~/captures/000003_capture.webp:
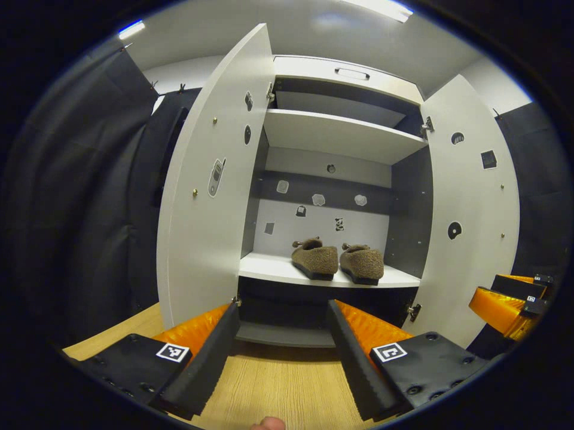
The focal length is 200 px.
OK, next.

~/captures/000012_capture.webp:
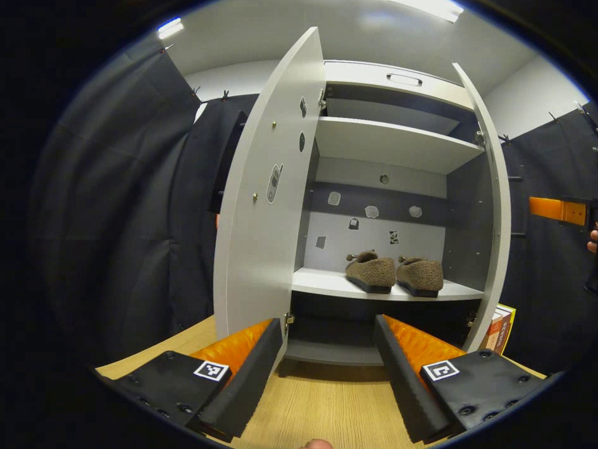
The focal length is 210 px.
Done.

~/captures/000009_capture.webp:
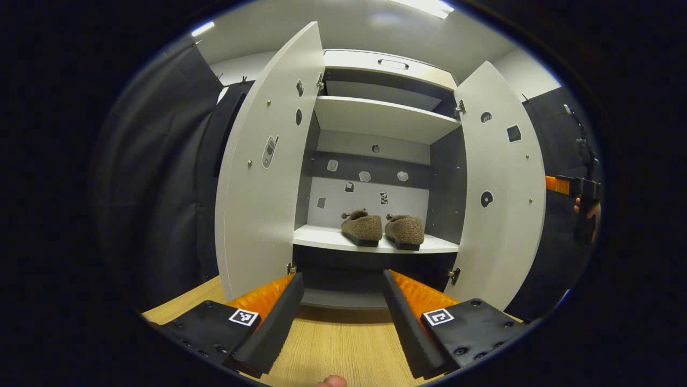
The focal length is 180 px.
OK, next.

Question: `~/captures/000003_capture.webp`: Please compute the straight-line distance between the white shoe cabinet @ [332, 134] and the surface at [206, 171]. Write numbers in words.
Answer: Fifty-three centimetres

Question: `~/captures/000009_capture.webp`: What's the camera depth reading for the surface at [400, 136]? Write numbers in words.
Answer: Seventy-five centimetres

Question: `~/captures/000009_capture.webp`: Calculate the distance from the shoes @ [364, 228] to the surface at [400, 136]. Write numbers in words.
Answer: Fifty-six centimetres

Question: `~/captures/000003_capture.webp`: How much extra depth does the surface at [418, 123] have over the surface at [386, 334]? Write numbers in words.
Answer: Forty-three centimetres

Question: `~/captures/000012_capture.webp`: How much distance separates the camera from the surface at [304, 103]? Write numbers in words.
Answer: Thirty-six centimetres

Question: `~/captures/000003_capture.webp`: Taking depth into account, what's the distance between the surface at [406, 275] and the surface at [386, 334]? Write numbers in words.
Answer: Fifty-eight centimetres

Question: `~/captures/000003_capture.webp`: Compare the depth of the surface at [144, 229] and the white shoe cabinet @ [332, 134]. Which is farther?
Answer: The surface at [144, 229]

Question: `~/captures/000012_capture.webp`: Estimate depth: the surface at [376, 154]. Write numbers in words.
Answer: Seventy centimetres

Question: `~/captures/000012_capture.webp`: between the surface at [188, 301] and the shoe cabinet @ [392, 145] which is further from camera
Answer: The surface at [188, 301]

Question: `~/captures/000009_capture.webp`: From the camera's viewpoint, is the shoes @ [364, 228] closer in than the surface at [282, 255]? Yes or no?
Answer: No

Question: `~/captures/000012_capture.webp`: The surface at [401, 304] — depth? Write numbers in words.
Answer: Sixty-nine centimetres

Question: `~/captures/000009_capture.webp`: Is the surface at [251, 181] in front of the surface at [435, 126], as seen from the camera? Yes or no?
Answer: Yes

